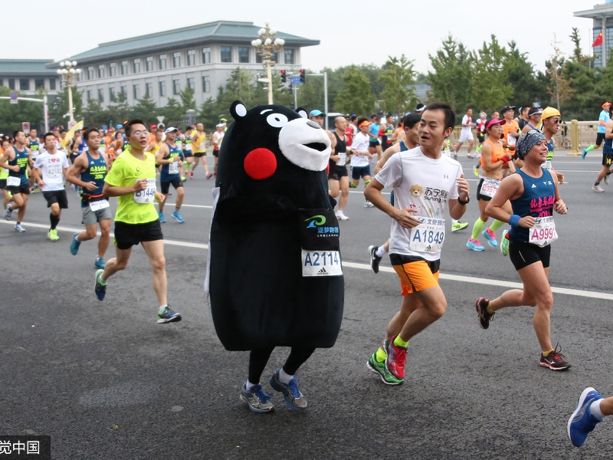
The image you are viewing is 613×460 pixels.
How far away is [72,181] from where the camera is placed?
9.52 meters

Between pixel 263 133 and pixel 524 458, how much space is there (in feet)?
7.67

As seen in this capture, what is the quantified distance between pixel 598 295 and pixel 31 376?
212 inches

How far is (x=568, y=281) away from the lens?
7831 millimetres

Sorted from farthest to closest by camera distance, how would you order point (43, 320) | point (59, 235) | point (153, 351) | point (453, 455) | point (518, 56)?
point (518, 56), point (59, 235), point (43, 320), point (153, 351), point (453, 455)

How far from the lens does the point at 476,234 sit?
9.71 m

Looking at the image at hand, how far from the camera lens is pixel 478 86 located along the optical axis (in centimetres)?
4436

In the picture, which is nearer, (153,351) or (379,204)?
(379,204)

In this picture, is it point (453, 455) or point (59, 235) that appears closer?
point (453, 455)

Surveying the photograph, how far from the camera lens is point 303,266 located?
4125 mm

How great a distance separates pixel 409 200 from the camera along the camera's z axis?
198 inches

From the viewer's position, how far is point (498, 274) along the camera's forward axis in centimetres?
838

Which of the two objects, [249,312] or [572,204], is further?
[572,204]

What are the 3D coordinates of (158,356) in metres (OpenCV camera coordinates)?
(-1.23, 1.06, 5.87)

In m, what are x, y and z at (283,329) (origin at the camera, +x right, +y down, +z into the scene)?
(-0.14, 0.59, 4.17)

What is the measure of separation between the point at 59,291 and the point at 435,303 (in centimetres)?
526

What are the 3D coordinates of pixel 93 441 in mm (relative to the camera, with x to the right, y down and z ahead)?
(-1287, 1278, 4252)

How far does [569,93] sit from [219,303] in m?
45.8

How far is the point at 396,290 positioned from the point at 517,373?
2824 millimetres

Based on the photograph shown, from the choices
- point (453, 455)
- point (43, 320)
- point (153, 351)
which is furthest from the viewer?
point (43, 320)

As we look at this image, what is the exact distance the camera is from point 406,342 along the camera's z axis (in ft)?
16.5

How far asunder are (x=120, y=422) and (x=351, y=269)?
16.0 feet

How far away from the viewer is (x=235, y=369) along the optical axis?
547cm
